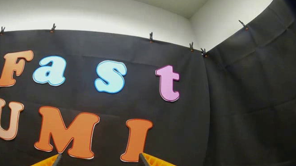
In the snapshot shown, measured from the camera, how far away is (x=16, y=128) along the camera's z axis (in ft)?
1.923

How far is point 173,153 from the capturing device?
0.846 meters

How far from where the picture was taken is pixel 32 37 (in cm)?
89.8

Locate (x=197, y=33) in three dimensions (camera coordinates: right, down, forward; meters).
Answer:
(0.938, -0.993, 2.426)

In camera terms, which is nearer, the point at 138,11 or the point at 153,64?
the point at 153,64

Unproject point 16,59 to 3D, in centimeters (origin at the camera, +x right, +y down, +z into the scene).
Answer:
(-96.5, -24.4, 76.9)

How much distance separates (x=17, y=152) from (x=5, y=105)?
1.273 feet

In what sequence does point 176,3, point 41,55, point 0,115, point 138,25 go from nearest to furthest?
point 0,115 → point 41,55 → point 138,25 → point 176,3

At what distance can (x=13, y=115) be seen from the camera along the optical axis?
606 mm

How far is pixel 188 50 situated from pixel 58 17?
1.622m

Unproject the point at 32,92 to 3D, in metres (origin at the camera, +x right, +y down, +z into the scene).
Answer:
(-0.721, 0.061, 0.716)

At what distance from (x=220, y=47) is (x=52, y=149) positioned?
1.497 metres

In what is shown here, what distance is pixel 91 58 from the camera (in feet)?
3.083

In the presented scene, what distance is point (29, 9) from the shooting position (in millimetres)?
1345

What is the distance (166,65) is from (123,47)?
1.173ft

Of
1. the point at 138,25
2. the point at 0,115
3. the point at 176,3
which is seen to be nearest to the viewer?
the point at 0,115

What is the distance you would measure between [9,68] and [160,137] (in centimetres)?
122.1

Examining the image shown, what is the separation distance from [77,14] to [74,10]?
0.342ft

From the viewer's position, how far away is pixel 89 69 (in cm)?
89.8

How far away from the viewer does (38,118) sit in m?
0.667

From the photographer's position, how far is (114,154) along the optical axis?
0.732m

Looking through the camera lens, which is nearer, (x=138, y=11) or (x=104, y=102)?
(x=104, y=102)

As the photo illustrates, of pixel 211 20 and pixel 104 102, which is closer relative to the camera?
pixel 104 102
